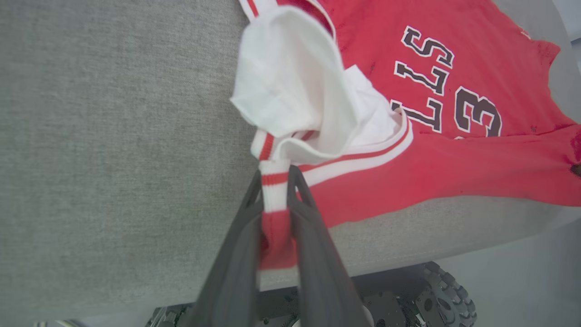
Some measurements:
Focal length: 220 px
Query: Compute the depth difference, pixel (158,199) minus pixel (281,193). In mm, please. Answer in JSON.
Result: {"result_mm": 48}
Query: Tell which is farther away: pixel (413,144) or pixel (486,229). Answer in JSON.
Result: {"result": "pixel (486,229)"}
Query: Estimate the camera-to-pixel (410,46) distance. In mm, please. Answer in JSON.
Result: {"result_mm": 199}
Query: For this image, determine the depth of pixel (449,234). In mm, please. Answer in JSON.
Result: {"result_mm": 232}
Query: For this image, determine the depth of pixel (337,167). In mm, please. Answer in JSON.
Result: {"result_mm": 130}
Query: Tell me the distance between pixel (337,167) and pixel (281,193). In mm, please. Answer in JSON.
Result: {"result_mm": 60}
